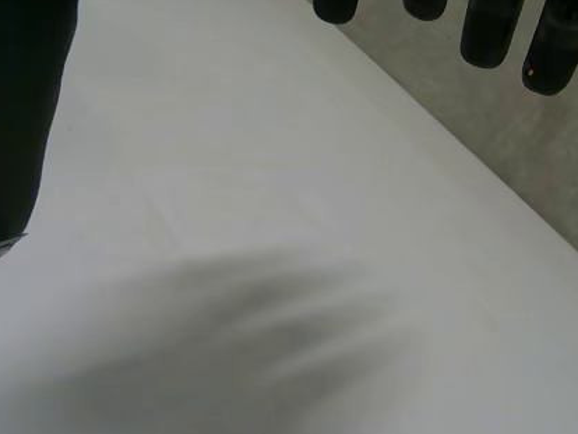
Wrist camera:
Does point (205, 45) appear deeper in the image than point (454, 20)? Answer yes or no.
No
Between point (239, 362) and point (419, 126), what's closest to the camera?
Point (239, 362)
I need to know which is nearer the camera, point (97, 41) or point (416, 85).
Point (97, 41)
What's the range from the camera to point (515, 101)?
Approx. 68.0cm
